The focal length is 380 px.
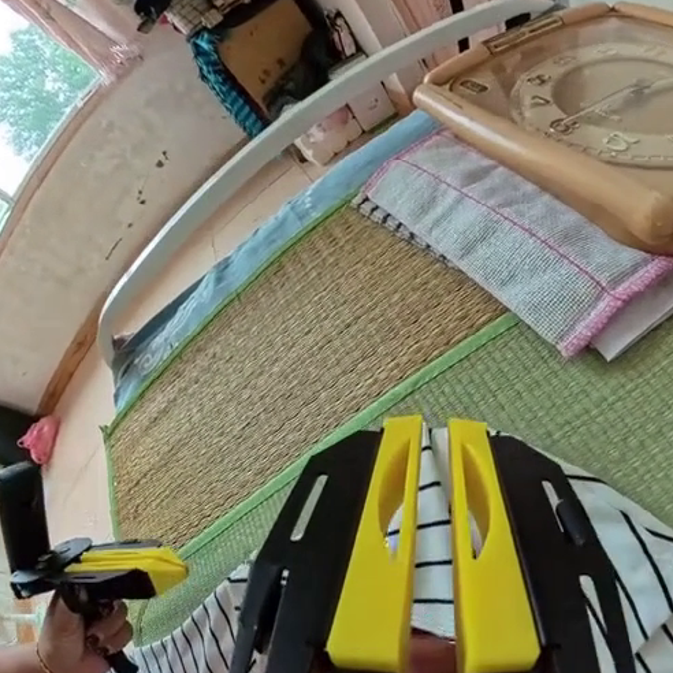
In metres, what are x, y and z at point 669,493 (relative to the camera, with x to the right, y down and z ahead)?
(0.212, 0.092, 0.167)

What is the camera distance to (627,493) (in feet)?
0.609

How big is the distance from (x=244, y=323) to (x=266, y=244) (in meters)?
0.133

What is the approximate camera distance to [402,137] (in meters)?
0.520

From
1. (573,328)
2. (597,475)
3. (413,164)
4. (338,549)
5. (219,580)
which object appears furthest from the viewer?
(413,164)

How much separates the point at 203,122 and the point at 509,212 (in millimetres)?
2624

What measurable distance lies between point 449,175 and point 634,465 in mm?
343

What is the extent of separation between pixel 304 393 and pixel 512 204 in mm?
276

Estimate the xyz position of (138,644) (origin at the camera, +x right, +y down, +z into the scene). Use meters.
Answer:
(-0.293, 0.370, 0.372)

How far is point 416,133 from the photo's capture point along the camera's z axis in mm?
506

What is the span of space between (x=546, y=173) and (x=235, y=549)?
0.455 meters

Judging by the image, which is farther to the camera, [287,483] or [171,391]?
[171,391]

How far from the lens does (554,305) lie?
0.260 meters

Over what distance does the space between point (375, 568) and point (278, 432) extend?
1.117 feet

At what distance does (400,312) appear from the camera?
0.374 m

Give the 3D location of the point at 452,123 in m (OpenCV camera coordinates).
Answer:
(0.109, -0.235, 0.380)

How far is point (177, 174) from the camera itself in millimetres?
2535

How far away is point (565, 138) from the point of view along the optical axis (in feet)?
1.011

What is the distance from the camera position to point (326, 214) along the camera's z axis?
1.727ft

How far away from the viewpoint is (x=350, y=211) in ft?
1.648

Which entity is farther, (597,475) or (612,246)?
(612,246)

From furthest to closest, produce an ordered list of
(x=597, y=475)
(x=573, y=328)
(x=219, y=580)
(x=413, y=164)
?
1. (x=413, y=164)
2. (x=219, y=580)
3. (x=573, y=328)
4. (x=597, y=475)
